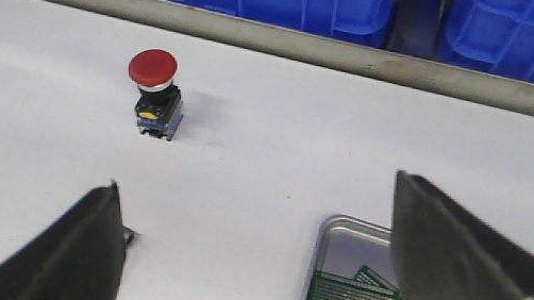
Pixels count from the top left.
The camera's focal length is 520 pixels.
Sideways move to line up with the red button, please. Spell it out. left by eight centimetres
